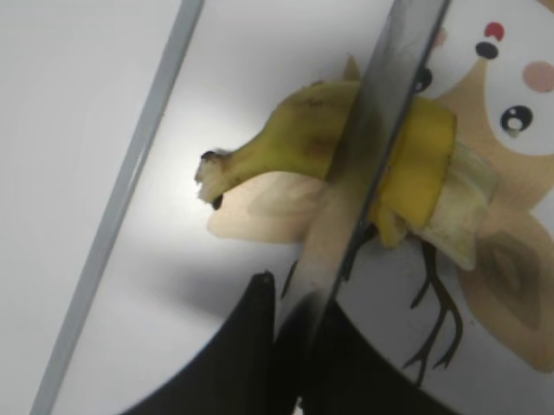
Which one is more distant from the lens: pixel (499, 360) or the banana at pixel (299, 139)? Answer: pixel (499, 360)
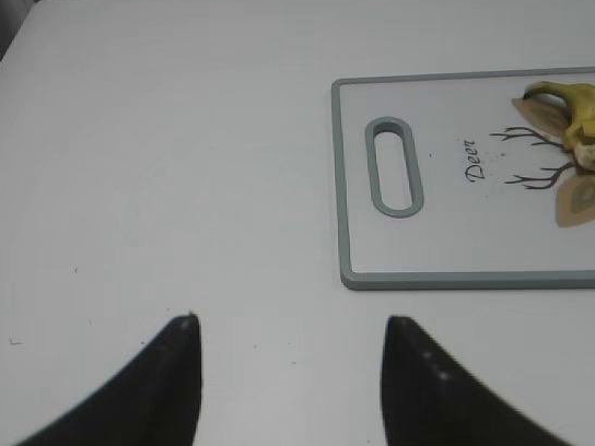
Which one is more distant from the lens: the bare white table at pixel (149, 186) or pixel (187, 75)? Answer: pixel (187, 75)
